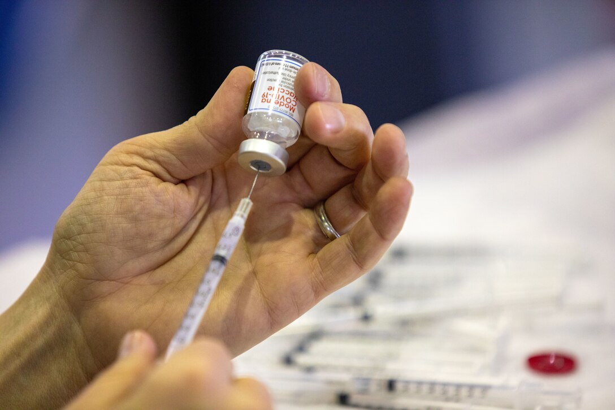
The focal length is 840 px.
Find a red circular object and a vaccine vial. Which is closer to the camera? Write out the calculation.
Red circular object: at (551, 362), depth: about 41.0 cm
Vaccine vial: at (272, 113), depth: about 33.3 cm
Compare the depths: 33.3 < 41.0
Answer: vaccine vial
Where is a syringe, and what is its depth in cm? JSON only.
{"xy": [211, 276], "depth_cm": 31.0}
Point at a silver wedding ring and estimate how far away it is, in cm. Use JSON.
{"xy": [325, 221], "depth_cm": 36.6}
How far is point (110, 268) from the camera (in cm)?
35.9
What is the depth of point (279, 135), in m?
0.35
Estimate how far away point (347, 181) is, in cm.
37.1
